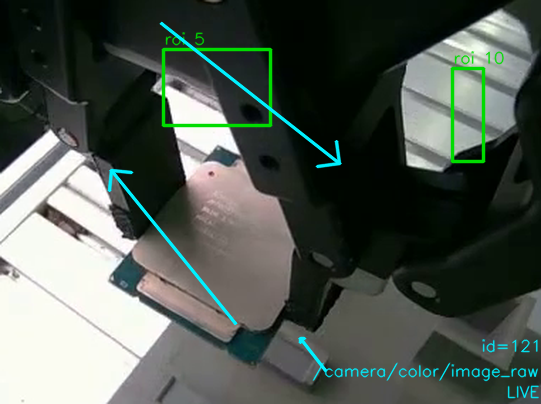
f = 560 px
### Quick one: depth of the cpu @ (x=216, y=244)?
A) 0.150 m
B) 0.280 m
A)

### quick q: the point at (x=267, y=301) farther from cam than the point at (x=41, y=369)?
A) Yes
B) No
B)

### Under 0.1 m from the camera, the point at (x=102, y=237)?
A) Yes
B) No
B)

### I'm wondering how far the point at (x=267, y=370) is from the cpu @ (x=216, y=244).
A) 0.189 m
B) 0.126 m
B)

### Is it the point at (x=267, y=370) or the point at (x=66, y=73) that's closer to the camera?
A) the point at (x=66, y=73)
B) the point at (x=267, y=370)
A)

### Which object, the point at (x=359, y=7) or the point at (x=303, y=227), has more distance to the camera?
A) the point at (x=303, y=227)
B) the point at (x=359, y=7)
A)

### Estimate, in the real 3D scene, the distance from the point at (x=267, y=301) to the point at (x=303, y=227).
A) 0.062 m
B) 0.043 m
B)

